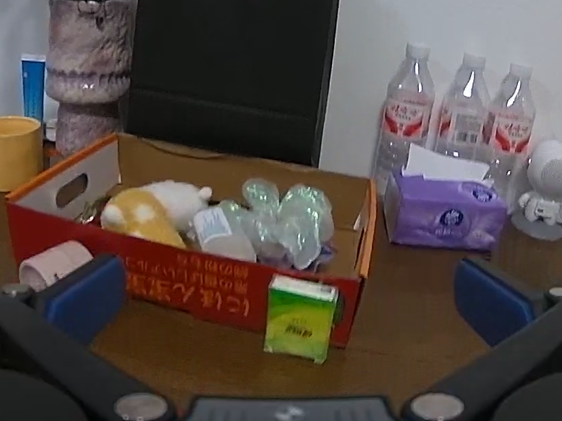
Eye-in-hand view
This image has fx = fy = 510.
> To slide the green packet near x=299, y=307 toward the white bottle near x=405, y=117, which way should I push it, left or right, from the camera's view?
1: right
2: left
1
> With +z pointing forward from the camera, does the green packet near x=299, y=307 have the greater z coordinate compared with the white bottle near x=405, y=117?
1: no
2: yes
1
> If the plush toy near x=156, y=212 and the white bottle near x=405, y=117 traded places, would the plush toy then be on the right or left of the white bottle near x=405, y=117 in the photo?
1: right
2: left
1
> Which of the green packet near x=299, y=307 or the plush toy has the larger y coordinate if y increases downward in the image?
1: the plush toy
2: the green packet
2
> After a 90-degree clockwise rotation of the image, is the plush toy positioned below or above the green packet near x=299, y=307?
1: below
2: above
2
